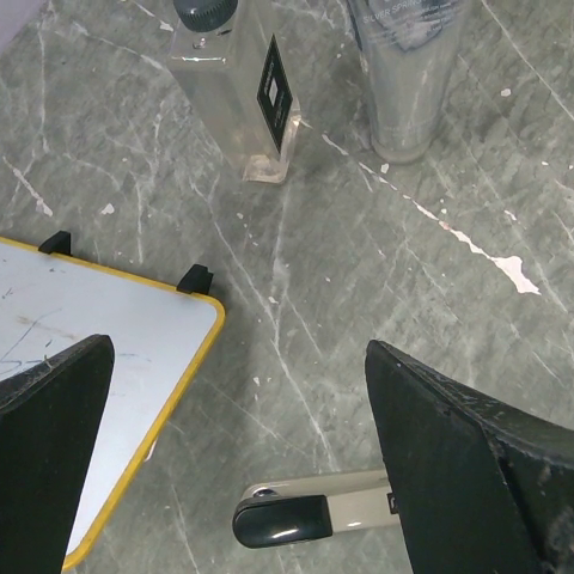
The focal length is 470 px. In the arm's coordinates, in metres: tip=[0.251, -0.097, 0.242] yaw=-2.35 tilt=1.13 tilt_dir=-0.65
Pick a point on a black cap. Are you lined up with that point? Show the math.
Black cap: pixel (207, 17)
Spot straight below the gripper: (325, 384)
Offset right in the picture ≈ -0.038 m
Offset up in the picture ≈ 0.191 m
Picture right, in the arm's axes = (cos(yaw), sin(yaw)) = (cos(-2.35), sin(-2.35)) = (-0.703, -0.711)
Picture up, in the arm's axes = (-sin(yaw), cos(yaw)) = (0.711, -0.703)
Move = offset right × picture right + offset up × picture up = -0.038 × (-0.703, -0.711) + 0.191 × (0.711, -0.703) = (0.163, -0.107) m
Target = tip + move = (0.251, -0.097) + (0.163, -0.107) = (0.414, -0.204) m
Length of the move = √(0.163² + (-0.107)²) = 0.195 m
Lined up (within 0.02 m)? 0.195 ≥ 0.02, so no
